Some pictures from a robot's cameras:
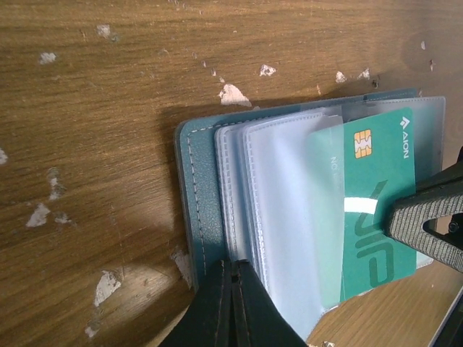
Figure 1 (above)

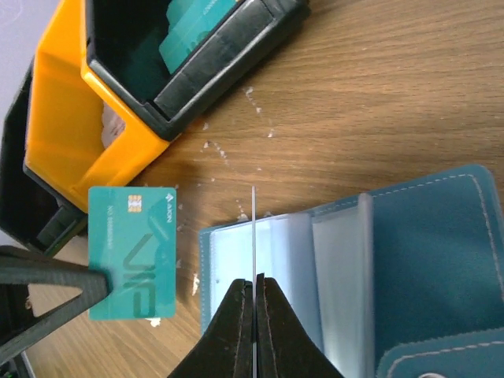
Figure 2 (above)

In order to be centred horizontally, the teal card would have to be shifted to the right.
